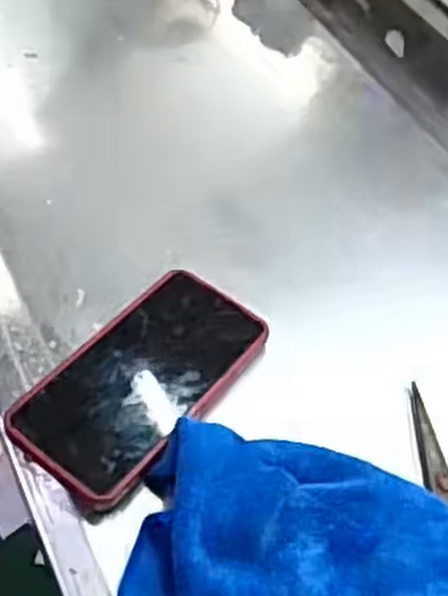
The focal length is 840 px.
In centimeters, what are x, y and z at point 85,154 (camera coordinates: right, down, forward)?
(-11.0, -11.4, 65.5)

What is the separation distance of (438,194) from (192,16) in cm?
30.3

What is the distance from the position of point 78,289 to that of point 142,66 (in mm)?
273

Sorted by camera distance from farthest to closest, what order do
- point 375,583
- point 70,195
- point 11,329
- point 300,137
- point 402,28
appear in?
point 402,28 > point 300,137 > point 70,195 > point 11,329 > point 375,583

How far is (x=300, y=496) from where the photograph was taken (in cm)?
45.9

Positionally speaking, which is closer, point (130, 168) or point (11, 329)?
point (11, 329)

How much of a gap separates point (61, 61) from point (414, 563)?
50.5cm

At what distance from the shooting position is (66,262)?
57.3 cm

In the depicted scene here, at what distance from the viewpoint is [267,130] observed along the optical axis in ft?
2.33

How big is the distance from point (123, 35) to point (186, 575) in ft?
1.71

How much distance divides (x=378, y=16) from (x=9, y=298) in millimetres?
477

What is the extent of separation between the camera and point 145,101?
713mm

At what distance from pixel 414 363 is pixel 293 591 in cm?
21.8

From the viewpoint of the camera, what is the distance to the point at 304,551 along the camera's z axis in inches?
17.35

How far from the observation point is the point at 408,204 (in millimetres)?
662

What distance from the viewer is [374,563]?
44.6 cm

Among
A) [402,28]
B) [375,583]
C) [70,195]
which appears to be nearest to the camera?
[375,583]

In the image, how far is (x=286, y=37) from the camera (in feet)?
2.60

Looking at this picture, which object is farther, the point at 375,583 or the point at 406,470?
the point at 406,470

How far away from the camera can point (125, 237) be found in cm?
60.3

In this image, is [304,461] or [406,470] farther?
[406,470]

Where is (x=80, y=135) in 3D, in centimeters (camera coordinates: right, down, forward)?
(-11.6, -13.1, 66.8)

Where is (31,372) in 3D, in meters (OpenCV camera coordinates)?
(-0.118, 0.046, 0.506)
